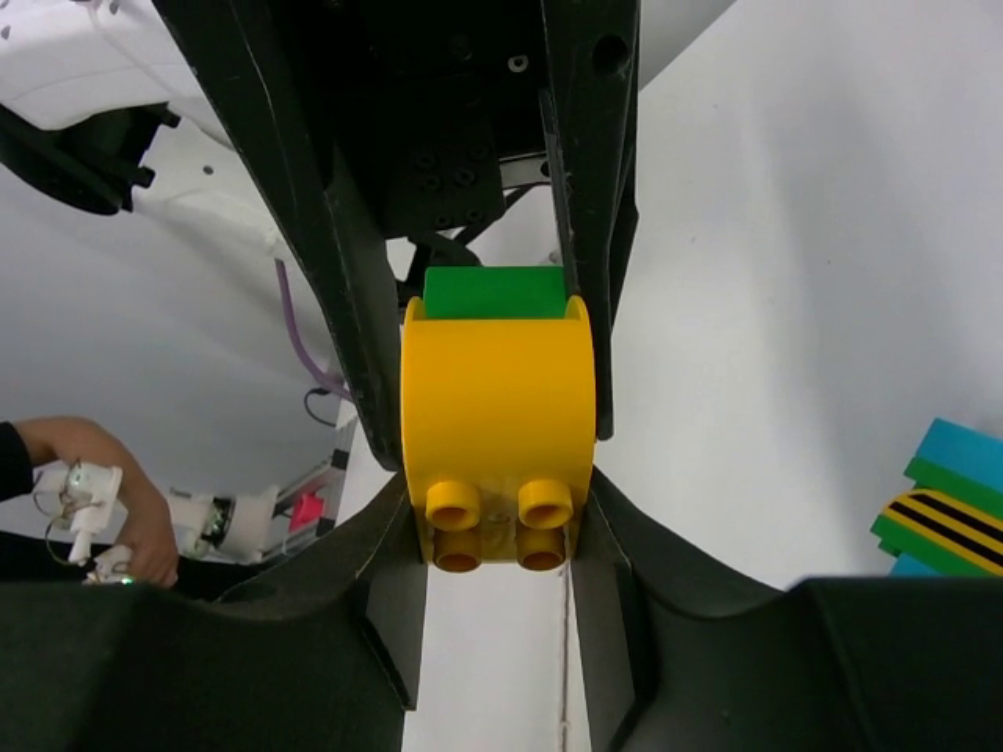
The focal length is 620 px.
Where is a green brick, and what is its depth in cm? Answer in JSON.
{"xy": [458, 290], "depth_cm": 13.1}
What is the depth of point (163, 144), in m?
0.408
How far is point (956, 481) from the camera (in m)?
0.249
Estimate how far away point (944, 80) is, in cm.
35.0
